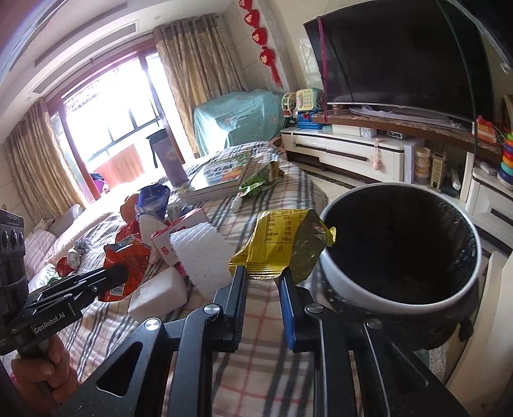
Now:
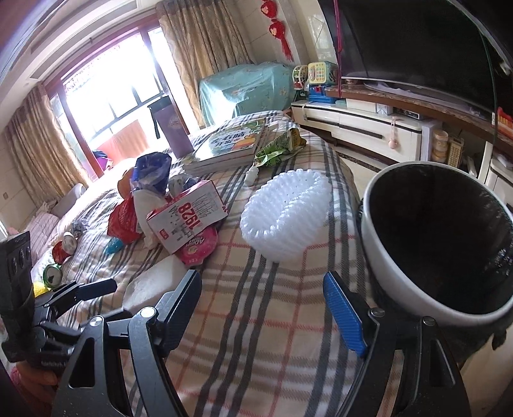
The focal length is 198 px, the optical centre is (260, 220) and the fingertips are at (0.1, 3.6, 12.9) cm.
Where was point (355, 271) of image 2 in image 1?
[310, 274]
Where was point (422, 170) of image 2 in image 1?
[381, 190]
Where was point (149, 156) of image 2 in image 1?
[152, 187]
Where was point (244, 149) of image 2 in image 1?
[231, 180]
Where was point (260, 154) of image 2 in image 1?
[244, 185]
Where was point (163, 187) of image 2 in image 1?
[163, 213]
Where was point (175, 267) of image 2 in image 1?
[174, 276]
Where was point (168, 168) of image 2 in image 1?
[167, 198]
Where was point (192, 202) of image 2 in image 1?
[188, 225]
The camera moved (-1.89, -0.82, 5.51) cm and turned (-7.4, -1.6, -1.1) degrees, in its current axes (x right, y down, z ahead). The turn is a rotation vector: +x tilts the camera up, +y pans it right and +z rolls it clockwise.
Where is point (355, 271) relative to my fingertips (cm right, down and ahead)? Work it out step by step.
Match in image 1: (310, 274)
Lens distortion: too large to triangulate
Depth ≈ 13.6 cm
Right of the camera ≈ 7.3 cm
Down from the camera ≈ 3.9 cm
From the fingertips = (right, down, depth) - fingertips = (7.3, 3.9, 13.6) - (0.1, 3.6, 12.9) = (7.2, 0.3, 0.7) cm
Between the fingers? no
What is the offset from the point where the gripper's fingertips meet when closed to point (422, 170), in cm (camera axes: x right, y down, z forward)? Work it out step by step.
Match in image 1: (381, 190)
Lens distortion: too large to triangulate
Depth ≈ 18.0 cm
Right of the camera ≈ 20.2 cm
Down from the camera ≈ -6.3 cm
From the fingertips = (right, down, depth) - fingertips = (20.2, -6.3, 18.0) - (0.1, 3.6, 12.9) = (20.1, -9.9, 5.1) cm
Between the fingers? no
